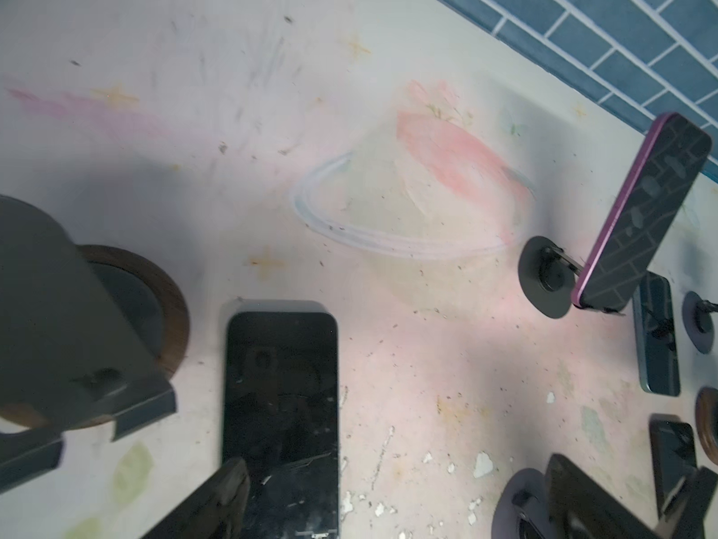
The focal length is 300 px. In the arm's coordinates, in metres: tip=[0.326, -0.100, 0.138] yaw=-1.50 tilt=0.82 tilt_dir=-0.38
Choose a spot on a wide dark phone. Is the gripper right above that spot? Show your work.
Wide dark phone: pixel (676, 147)
Where the gripper would land: (311, 420)
Error right in the image ≈ 0.235 m
Error up in the image ≈ 0.184 m
Image right, in the arm's axes = (cos(yaw), sin(yaw)) = (cos(-1.50), sin(-1.50)) = (0.071, -0.997)
Image up, in the arm's axes = (-sin(yaw), cos(yaw)) = (0.997, 0.071)
Move = error right * image right + error up * image up = 0.235 * (0.071, -0.997) + 0.184 * (0.997, 0.071) = (0.200, -0.221) m
Goal = tip + move = (0.326, -0.100) + (0.200, -0.221) = (0.526, -0.321) m
Distance to move = sqrt(0.200^2 + (-0.221)^2) = 0.298 m
Lined up (within 0.02 m)? 0.298 >= 0.02, so no
